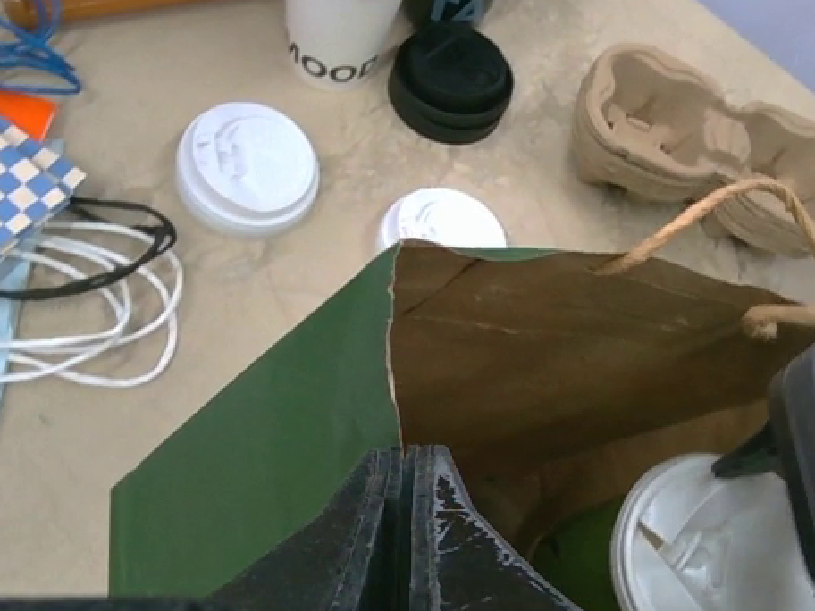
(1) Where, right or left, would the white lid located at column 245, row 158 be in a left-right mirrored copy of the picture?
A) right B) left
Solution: A
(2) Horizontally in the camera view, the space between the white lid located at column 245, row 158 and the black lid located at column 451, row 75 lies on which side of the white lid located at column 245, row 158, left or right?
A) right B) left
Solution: A
